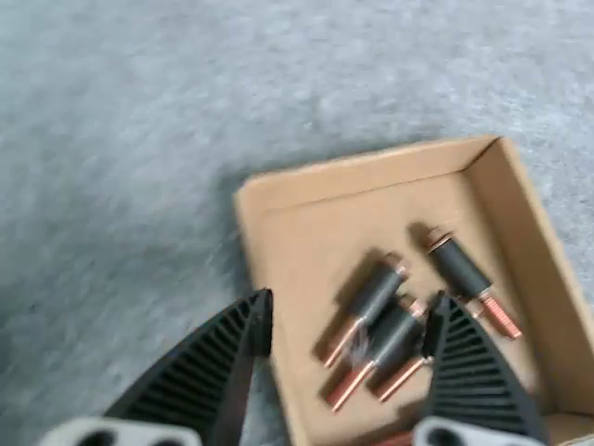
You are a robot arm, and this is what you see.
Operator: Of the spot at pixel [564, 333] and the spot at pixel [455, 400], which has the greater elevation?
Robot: The spot at pixel [455, 400] is higher.
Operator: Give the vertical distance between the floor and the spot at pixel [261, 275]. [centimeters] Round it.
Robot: Its height is 4 cm.
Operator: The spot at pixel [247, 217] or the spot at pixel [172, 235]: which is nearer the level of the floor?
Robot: It's the spot at pixel [172, 235].
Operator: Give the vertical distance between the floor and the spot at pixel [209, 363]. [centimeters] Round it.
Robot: Its height is 13 cm.
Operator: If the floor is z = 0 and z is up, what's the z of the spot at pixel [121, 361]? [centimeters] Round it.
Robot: Its height is 0 cm.
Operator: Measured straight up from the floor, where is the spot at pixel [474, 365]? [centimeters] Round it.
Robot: It's 14 cm up.
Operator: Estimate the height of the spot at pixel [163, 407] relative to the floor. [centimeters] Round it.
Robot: Its height is 15 cm.
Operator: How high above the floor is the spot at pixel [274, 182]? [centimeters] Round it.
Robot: It's 4 cm up.
